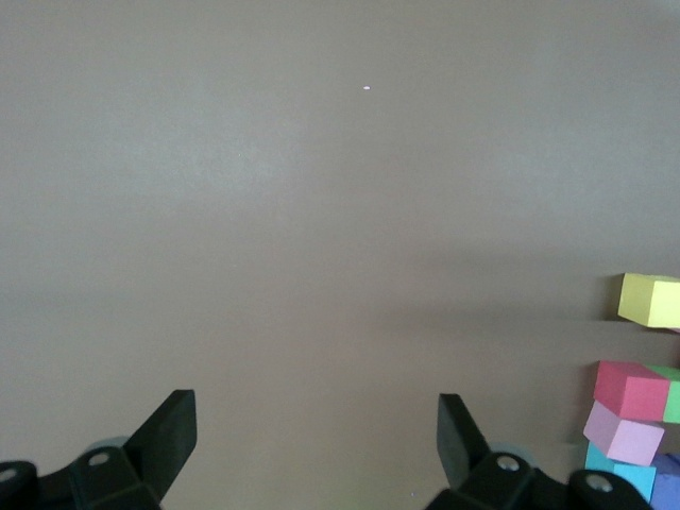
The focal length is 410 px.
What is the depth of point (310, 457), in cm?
63.4
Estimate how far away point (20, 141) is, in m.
0.565
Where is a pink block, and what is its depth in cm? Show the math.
Position in the image: (629, 441)
Edges: (613, 459), (628, 419)
Size in the image = √((628 - 613)² + (459 - 419)²) = 43 px
True size ≈ 6.1 cm
Distance from the camera = focal length · true size / size in the image = 410 · 6.1 / 43 = 58.2 cm
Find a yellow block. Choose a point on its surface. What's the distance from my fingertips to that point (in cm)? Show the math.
Where the fingertips would meet: at (317, 415), depth ≈ 16.4 cm
Yellow block: at (650, 298), depth ≈ 53.6 cm
Forward = object depth - fingertip depth = 53.6 - 16.4 = 37.2 cm
Right of the fingertips ≈ 41.4 cm
Down from the fingertips ≈ -1.2 cm
Total distance = √(forward² + right² + down²) = √(37.2² + 41.4² + (-1.2)²) = 55.7 cm
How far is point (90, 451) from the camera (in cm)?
11.2
